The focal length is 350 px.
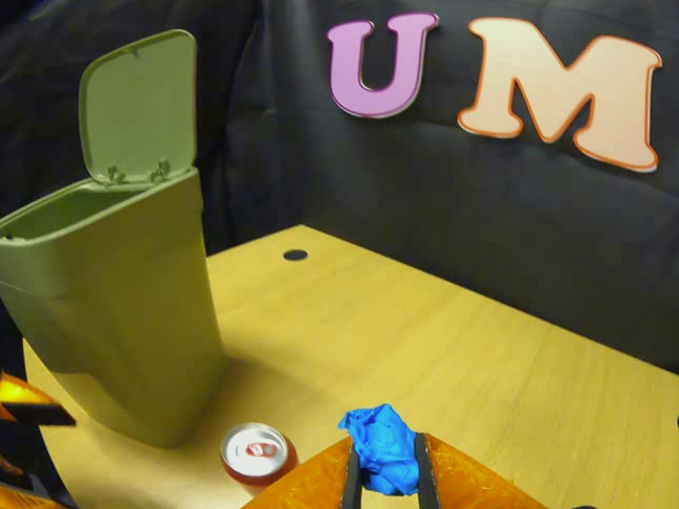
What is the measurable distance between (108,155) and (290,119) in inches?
25.91

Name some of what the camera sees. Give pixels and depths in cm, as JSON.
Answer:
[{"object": "bin", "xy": [109, 319], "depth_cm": 22.2}, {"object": "crumpled blue paper", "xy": [380, 448], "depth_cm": 10.7}, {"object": "desk", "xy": [491, 367], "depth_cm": 42.9}]

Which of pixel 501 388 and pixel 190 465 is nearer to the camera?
pixel 190 465

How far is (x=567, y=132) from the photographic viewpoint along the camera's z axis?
1.481 feet

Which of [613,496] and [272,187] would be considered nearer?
[613,496]

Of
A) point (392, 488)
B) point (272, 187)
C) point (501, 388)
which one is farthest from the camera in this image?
point (272, 187)

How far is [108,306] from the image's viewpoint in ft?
0.720

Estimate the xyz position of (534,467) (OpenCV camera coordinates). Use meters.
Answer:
(0.207, 0.248, 0.253)

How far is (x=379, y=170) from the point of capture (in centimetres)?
75.2

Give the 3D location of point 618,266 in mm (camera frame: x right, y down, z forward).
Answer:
(468, -4, 445)

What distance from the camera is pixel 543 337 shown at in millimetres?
494

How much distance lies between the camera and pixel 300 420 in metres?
0.341

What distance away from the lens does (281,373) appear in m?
0.419

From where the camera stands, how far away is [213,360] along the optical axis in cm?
38.5

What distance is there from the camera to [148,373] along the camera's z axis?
26.5 centimetres

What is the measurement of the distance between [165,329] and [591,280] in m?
0.639

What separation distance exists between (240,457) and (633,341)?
662mm

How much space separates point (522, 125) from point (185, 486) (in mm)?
751
